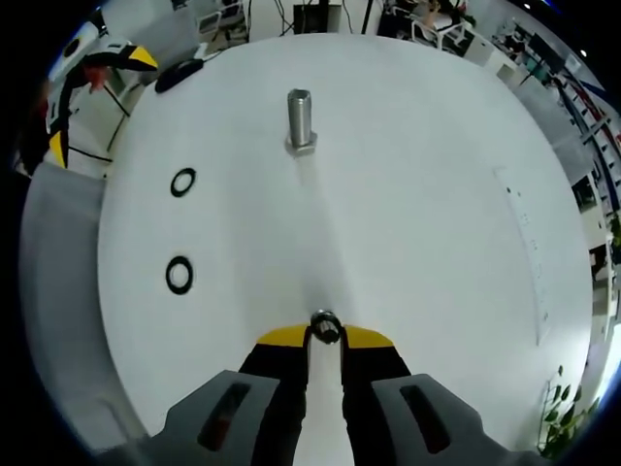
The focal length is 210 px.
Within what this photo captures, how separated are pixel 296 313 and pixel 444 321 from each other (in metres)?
0.14

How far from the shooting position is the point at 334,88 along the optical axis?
225 mm

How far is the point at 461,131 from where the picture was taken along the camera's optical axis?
22.2 cm

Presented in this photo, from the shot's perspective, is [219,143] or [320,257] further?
[219,143]

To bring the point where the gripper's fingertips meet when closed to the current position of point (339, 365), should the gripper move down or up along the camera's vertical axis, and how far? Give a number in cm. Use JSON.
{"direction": "down", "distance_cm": 4.0}

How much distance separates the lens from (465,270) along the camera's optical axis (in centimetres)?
16.6

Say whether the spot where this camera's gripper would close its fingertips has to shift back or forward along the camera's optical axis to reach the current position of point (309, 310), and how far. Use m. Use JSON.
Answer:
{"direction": "forward", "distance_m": 0.027}

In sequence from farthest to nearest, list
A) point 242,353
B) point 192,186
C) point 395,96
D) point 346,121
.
1. point 395,96
2. point 346,121
3. point 192,186
4. point 242,353

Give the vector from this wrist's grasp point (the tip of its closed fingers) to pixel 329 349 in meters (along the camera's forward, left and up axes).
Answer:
(0.020, -0.005, -0.026)

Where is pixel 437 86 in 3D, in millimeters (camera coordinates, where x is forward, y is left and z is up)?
(255, -218, 277)

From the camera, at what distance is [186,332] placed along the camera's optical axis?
141mm

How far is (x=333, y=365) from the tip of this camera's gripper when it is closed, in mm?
43

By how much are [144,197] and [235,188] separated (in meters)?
0.12

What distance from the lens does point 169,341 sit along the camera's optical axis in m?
0.14

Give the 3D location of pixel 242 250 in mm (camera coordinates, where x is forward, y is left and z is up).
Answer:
(163, 63, -11)

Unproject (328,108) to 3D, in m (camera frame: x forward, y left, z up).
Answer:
(0.212, -0.012, 0.155)

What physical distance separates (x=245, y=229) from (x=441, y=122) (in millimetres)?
290

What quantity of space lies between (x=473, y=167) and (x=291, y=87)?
26.5cm

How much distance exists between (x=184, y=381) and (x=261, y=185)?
20.2 centimetres

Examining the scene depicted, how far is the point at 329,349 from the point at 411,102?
0.32 metres

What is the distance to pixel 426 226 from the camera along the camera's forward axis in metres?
0.18

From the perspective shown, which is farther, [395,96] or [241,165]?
[395,96]

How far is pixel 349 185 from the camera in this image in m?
0.18

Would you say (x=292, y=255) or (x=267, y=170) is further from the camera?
(x=267, y=170)

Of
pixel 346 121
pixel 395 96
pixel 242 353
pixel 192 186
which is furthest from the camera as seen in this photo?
pixel 395 96

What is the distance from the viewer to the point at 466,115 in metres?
0.24

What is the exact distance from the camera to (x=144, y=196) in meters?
0.17
